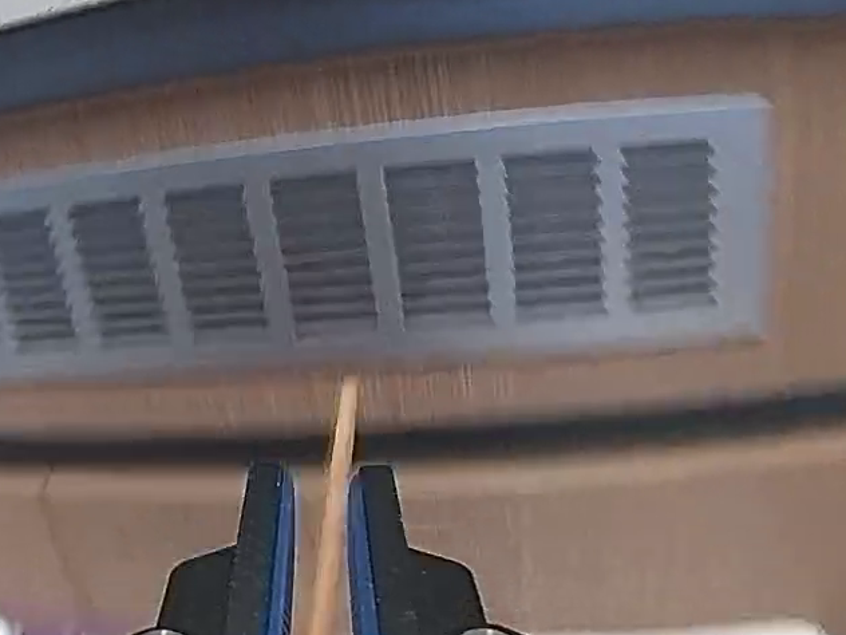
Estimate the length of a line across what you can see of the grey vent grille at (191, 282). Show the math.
Actual span ≈ 7.7 cm
Edge pixels: (183, 154), (197, 366)
Span in pixels = √((197 − 183)² + (366 − 154)²) = 212 px
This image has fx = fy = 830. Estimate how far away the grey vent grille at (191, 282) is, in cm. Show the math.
Distance = focal length × actual span / span in pixels = 830 × 7.7 / 212 = 30.1 cm
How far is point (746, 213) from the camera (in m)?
0.240
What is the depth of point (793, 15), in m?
0.215
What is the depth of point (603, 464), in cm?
28.9
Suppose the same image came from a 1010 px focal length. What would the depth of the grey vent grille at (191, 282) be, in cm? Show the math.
Distance = focal length × actual span / span in pixels = 1010 × 7.7 / 212 = 36.7 cm
